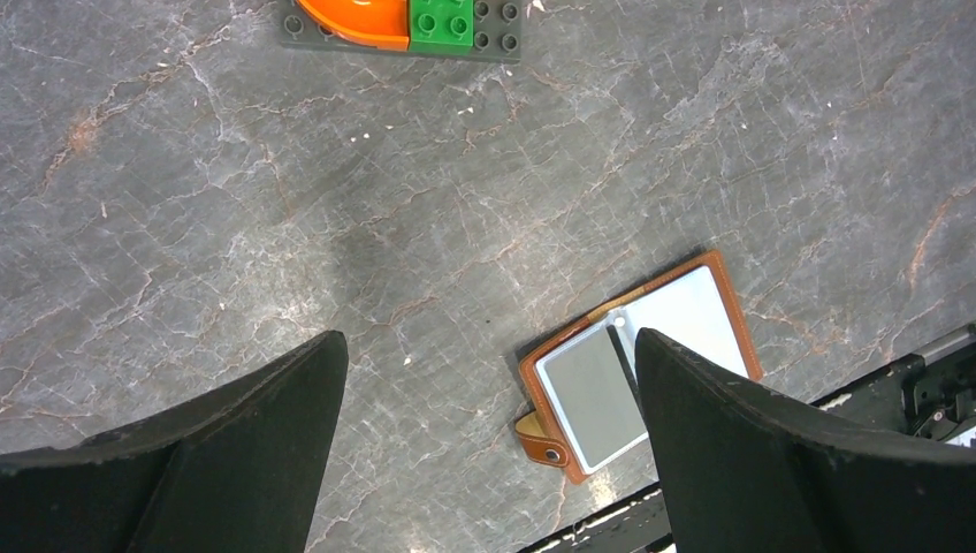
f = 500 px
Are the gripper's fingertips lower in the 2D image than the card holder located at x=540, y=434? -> no
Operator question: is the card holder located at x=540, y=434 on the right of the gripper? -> yes
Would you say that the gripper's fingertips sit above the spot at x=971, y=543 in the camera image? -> yes
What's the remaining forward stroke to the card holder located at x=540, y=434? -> 1.8 inches
